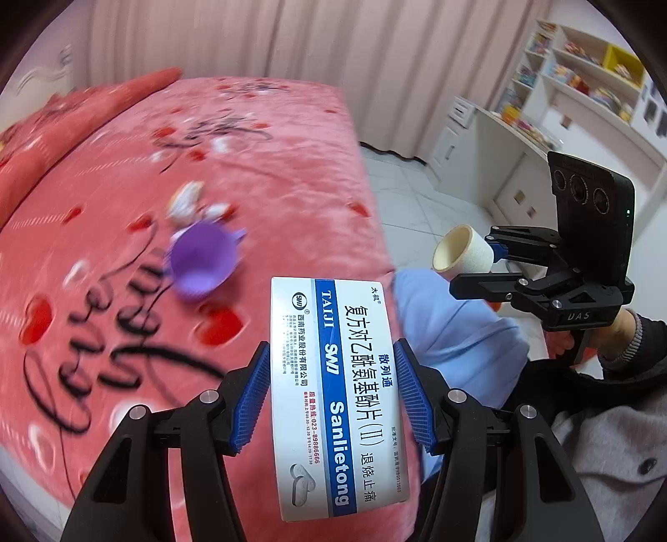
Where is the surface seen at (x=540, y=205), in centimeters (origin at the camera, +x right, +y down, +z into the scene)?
(143.0, -55.9, 124.6)

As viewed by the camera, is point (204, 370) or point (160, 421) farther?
point (204, 370)

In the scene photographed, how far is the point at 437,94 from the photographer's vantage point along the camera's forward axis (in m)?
1.379

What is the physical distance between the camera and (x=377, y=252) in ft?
1.251

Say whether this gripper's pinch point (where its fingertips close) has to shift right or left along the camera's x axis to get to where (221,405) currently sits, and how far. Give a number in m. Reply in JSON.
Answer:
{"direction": "left", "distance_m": 0.035}

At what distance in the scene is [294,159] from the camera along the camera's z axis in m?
0.468

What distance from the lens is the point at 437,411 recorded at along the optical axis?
0.070 metres

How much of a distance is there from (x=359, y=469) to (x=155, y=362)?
0.218 meters

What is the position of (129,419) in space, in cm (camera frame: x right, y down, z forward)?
(-6.5, 4.3, 5.5)

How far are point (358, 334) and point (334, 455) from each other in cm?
5.3

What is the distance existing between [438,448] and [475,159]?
193.2 centimetres

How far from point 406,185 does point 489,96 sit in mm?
1108

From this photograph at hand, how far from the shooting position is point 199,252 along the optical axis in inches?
9.57

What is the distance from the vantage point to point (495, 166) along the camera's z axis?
1.441 m

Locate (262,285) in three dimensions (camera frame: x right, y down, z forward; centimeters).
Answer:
(-7.6, -0.2, 27.9)

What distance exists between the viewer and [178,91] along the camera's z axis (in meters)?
0.786

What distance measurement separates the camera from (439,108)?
1470 millimetres

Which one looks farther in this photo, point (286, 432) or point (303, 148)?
point (303, 148)

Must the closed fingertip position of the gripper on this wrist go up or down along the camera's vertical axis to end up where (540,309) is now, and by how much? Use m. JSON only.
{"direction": "up", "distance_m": 0.021}

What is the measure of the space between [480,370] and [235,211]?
15.10 inches

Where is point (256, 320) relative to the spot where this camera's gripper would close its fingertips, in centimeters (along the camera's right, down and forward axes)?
(-7.5, -0.1, 12.3)

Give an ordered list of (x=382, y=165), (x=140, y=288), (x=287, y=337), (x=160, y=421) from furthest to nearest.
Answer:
(x=382, y=165) → (x=140, y=288) → (x=287, y=337) → (x=160, y=421)

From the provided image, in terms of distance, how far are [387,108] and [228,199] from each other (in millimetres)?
1757

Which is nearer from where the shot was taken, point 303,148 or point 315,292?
point 315,292

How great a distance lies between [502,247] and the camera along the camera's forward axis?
0.170 metres

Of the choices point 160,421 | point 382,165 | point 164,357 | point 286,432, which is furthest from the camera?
point 382,165

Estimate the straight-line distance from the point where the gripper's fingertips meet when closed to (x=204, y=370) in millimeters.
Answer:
149
